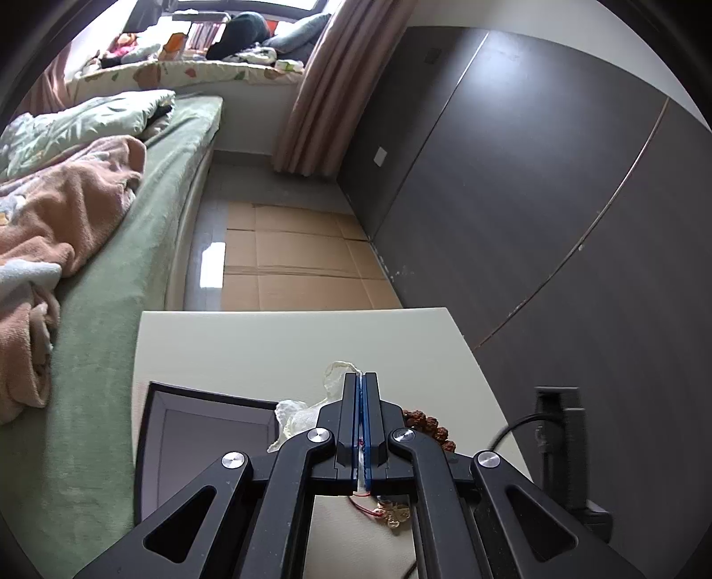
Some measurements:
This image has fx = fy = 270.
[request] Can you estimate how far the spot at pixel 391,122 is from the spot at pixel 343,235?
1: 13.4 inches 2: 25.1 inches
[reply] 2: 25.1 inches
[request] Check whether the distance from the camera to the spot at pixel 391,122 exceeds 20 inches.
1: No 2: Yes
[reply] 2: Yes
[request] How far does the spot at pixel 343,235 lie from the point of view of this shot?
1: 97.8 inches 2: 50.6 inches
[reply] 2: 50.6 inches
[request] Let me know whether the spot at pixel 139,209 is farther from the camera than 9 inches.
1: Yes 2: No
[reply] 1: Yes
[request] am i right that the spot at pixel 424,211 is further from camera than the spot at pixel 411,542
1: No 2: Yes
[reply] 2: Yes
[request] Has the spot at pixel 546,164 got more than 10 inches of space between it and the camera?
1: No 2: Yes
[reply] 2: Yes
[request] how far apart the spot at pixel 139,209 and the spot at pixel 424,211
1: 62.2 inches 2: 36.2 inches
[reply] 2: 36.2 inches
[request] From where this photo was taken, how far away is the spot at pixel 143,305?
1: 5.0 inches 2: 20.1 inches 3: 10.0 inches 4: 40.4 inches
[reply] 3: 10.0 inches
